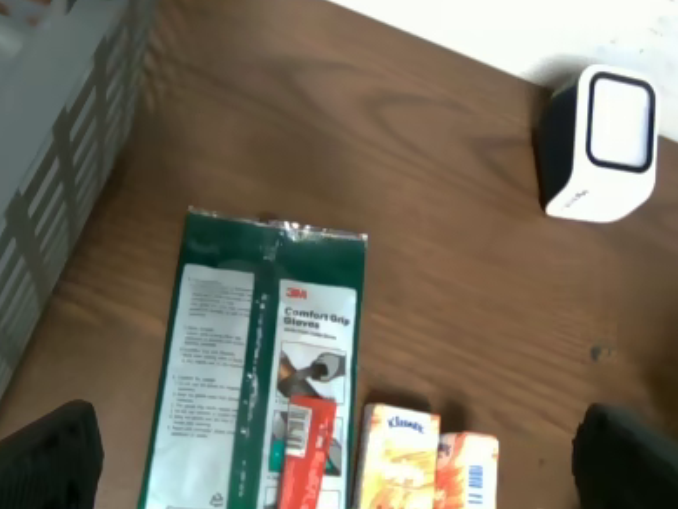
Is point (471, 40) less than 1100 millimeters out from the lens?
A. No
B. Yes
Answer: B
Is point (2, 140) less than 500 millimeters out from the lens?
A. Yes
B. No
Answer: A
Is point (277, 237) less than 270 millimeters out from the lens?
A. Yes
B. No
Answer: B
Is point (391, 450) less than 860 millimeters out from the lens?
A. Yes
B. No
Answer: A
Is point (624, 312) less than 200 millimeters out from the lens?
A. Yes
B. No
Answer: B
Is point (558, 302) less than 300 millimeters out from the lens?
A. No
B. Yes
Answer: A
